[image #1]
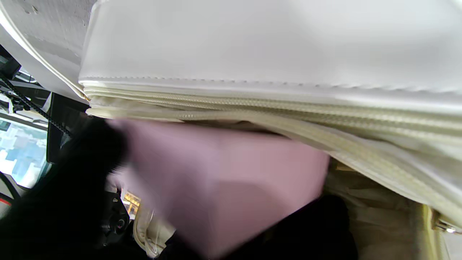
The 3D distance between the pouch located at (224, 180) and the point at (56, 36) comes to 36.1 cm.
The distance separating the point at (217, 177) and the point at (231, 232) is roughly 2.0 cm.
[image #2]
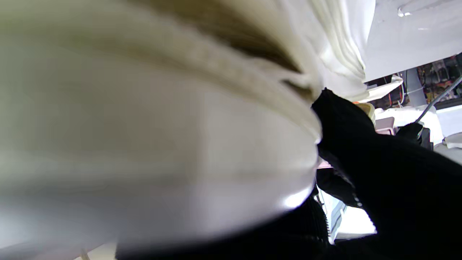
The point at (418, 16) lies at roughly 28.8 cm from the camera.
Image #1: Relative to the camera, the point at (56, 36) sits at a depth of 28.0 cm.
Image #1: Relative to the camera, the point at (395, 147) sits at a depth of 5.5 cm.
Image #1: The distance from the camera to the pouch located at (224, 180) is 6.6 cm.
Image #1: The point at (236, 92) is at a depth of 6.6 cm.
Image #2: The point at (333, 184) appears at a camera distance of 27.0 cm.
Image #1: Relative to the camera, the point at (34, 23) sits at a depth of 26.2 cm.
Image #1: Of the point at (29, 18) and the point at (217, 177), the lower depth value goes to the point at (217, 177).
